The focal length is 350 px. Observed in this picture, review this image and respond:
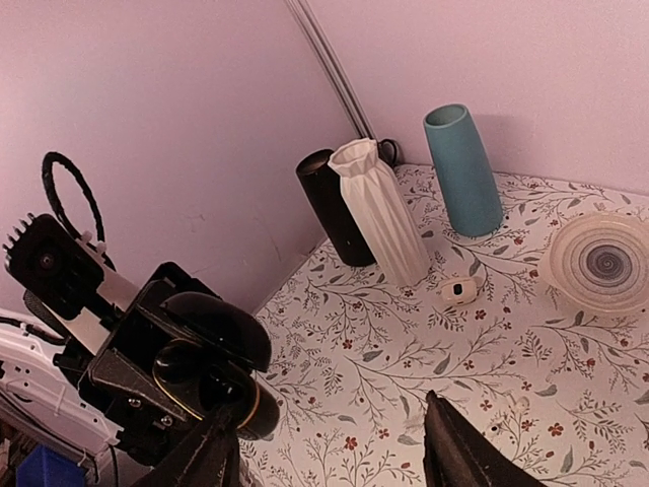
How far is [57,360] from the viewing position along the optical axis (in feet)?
0.805

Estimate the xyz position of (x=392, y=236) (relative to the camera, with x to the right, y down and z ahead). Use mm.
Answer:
(95, -6, 486)

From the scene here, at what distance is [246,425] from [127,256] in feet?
1.920

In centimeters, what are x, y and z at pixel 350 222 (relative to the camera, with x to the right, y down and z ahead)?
(4.0, -3.1, 56.8)

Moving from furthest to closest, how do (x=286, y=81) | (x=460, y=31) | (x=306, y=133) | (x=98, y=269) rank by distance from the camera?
(x=306, y=133) > (x=286, y=81) > (x=460, y=31) > (x=98, y=269)

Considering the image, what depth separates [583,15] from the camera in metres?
0.315

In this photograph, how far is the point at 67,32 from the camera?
1.324ft

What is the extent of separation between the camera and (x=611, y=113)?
0.383 meters

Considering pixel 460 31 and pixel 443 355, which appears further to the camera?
pixel 460 31

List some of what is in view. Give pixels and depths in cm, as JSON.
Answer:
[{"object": "white pleated vase", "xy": [380, 208], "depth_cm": 45.9}, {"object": "black cylinder", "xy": [330, 208], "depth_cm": 55.7}, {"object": "charging case", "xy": [198, 380], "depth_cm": 10.9}, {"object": "teal vase", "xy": [463, 167], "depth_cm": 47.3}, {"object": "round ribbed white dish", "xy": [600, 259], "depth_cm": 38.7}]

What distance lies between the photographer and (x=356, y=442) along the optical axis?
0.397 m

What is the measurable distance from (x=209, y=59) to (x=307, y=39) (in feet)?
0.806

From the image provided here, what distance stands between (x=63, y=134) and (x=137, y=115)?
140 mm

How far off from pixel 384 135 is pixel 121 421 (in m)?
0.801

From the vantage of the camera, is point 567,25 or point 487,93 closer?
point 567,25

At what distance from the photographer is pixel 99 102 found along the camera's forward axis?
18.85 inches

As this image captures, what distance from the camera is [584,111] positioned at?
0.420 m

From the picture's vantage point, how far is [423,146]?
2.487ft
